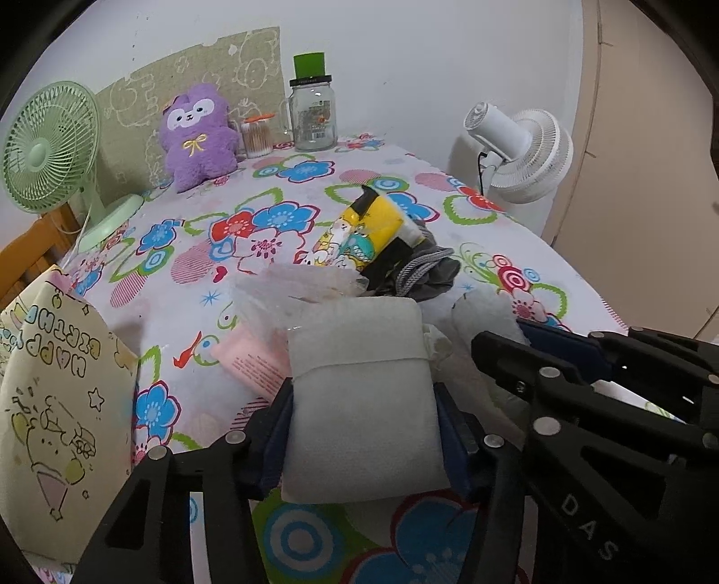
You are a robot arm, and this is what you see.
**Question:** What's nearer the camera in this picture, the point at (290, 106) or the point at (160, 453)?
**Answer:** the point at (160, 453)

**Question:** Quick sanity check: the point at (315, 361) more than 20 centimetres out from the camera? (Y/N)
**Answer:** N

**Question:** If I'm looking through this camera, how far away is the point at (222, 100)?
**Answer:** about 33.9 centimetres

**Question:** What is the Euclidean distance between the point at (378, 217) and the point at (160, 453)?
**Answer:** about 13.8 centimetres

